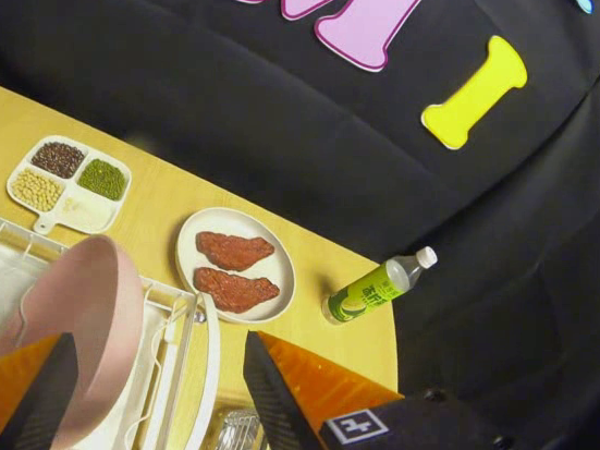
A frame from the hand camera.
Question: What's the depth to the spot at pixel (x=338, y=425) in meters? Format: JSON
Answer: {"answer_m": 0.079}

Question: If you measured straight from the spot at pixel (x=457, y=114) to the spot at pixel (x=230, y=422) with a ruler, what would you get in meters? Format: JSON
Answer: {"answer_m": 0.716}

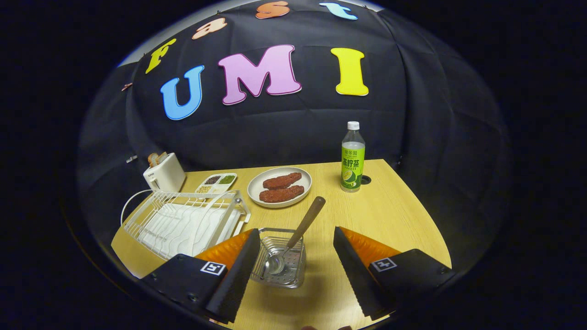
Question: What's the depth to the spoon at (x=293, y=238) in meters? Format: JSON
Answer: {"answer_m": 0.188}

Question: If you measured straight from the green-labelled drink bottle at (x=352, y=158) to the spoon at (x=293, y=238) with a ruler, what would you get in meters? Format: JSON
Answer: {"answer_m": 0.265}

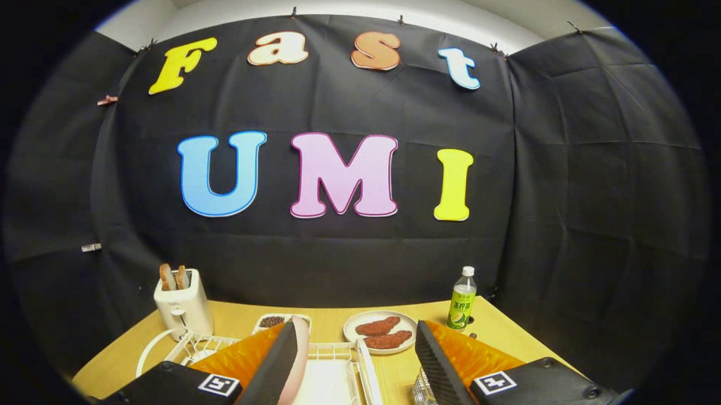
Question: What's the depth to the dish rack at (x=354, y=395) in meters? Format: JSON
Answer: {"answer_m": 0.301}

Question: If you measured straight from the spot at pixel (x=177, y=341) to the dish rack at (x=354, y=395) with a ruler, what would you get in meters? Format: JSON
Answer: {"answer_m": 0.445}

